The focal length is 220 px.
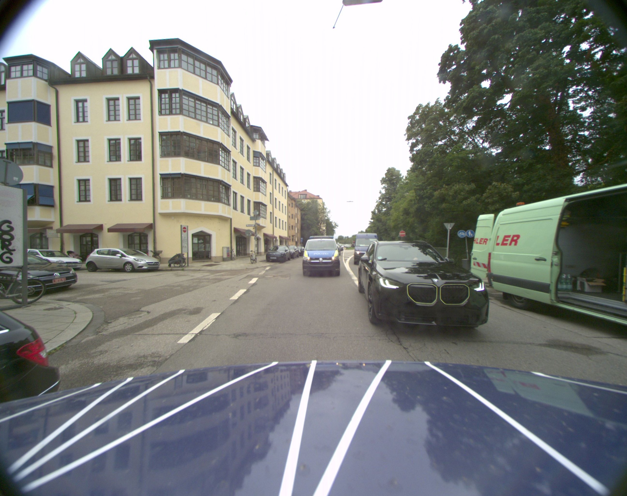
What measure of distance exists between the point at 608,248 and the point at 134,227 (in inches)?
937

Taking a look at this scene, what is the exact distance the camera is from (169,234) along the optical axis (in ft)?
57.0

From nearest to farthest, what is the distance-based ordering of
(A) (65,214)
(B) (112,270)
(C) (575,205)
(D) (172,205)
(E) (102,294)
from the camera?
(C) (575,205) → (E) (102,294) → (B) (112,270) → (D) (172,205) → (A) (65,214)

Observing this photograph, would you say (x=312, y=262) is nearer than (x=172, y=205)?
Yes

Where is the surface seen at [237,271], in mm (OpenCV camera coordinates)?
(-5193, 1412, 14762)

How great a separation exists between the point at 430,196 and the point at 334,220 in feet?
203

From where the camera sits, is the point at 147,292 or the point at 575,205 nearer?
the point at 575,205

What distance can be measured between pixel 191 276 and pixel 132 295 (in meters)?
4.32

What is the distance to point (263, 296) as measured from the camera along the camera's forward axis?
747 cm

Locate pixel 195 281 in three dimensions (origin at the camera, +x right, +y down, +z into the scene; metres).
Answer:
(-5.68, 1.48, 10.45)

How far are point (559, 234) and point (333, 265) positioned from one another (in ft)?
24.5

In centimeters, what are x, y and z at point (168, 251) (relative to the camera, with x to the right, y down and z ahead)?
(-1158, 11, 1745)

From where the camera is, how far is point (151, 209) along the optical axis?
57.3ft

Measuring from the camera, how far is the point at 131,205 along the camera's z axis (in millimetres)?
17564

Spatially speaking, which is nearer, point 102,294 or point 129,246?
point 102,294

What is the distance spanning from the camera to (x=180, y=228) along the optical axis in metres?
14.8

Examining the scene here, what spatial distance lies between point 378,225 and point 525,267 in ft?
177

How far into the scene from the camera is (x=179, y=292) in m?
8.14

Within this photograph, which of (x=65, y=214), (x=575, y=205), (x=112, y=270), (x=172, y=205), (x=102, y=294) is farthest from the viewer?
(x=65, y=214)

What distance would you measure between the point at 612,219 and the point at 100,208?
1062 inches

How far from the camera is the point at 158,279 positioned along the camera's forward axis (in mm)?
11061

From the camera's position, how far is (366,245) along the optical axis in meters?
18.6

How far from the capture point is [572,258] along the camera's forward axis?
4599 mm
